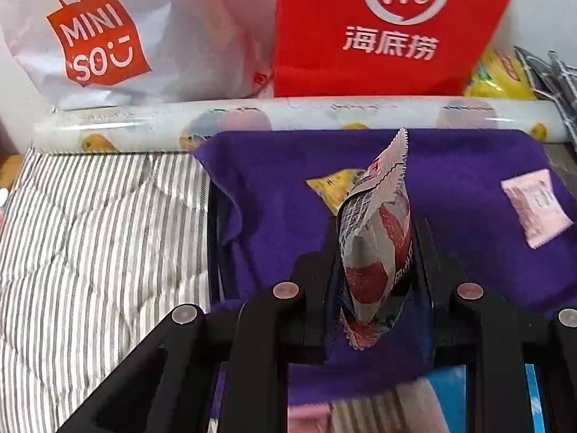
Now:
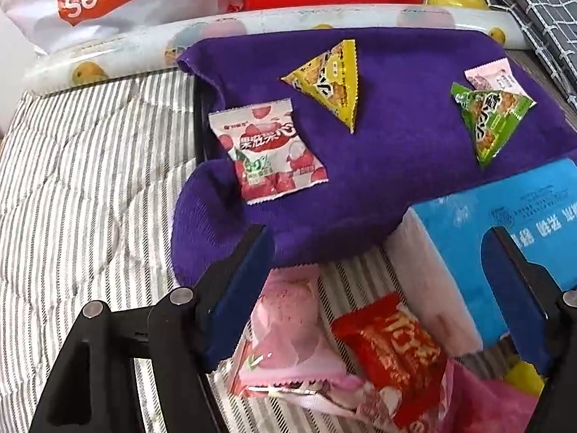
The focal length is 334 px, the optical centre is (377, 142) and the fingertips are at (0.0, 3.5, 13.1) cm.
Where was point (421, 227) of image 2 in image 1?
[430, 387]
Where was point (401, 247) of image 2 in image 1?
[412, 394]
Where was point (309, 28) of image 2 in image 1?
[340, 127]
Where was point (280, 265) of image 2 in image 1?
[292, 402]
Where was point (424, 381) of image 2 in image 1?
out of view
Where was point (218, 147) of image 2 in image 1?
[232, 265]
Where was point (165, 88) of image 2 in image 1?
[180, 174]
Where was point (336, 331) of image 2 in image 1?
out of view
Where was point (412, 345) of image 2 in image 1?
out of view
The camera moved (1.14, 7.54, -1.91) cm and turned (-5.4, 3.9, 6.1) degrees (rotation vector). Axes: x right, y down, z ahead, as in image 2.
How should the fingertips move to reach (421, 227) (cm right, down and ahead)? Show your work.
In image 1: (430, 387)
Lens distortion: too large to triangulate
Estimated depth: about 17.1 cm
Right of the camera: about 2.3 cm
Down from the camera: about 4.5 cm
Offset = (right, down, depth) - fingertips = (2.3, 4.5, 17.1) - (0.0, 3.5, 13.1) = (2.3, 1.0, 4.0) cm
Between the fingers? no
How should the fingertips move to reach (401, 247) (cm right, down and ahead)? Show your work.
In image 1: (412, 394)
Lens distortion: too large to triangulate
Estimated depth: about 19.4 cm
Right of the camera: about 1.4 cm
Down from the camera: about 6.3 cm
Offset = (right, down, depth) - fingertips = (1.4, 6.3, 19.4) - (0.0, 3.5, 13.1) = (1.4, 2.8, 6.3) cm
Between the fingers? no
